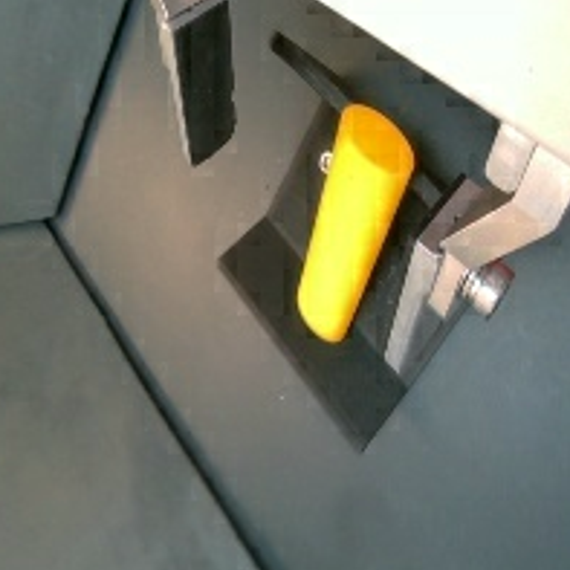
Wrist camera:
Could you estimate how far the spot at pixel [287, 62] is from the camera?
~211 millimetres.
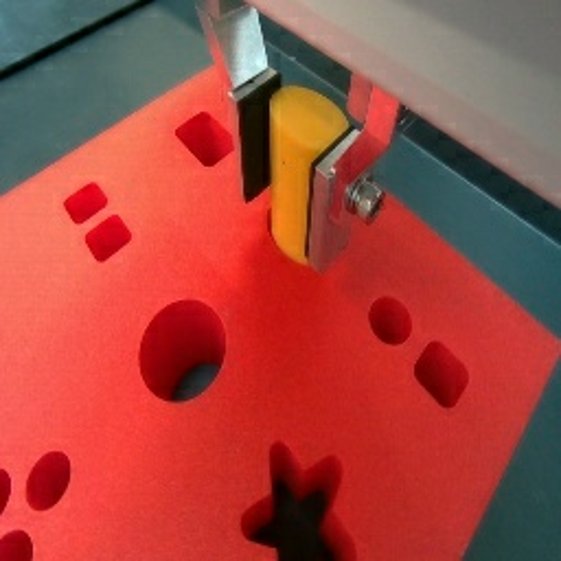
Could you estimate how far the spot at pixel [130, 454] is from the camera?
~121 millimetres.
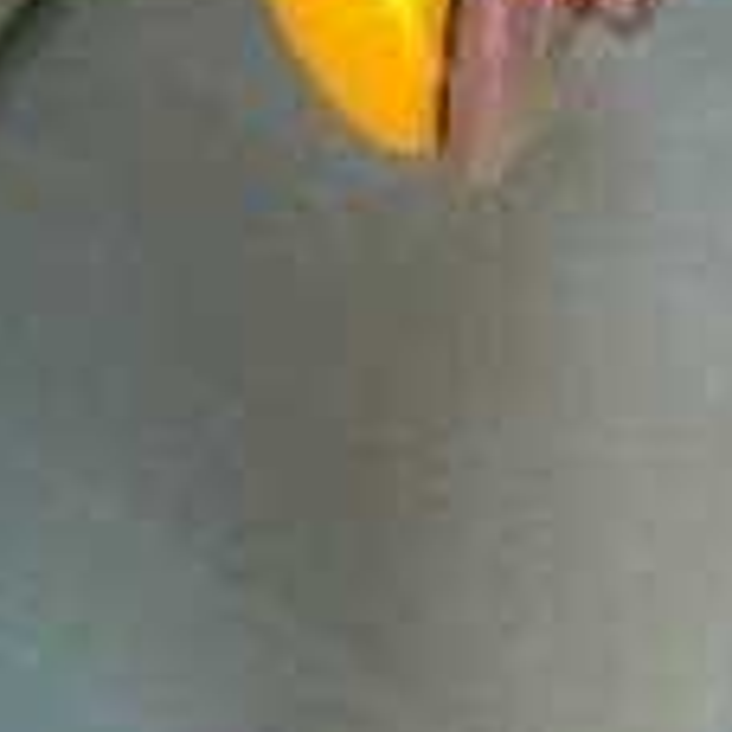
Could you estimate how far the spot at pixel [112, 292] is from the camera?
~228 millimetres.
